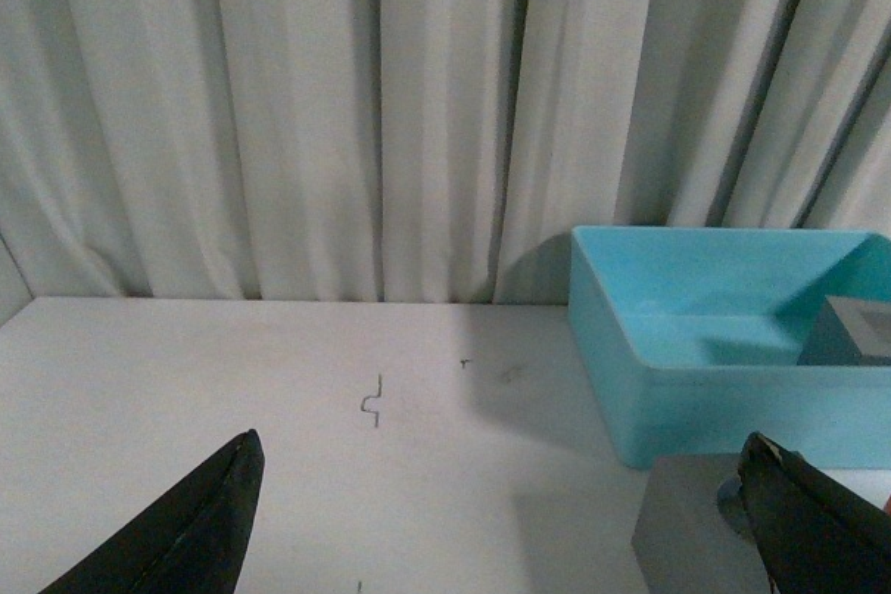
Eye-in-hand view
- Quick one: fingertip distance to the gray cube at (682, 568)?
- 273 millimeters
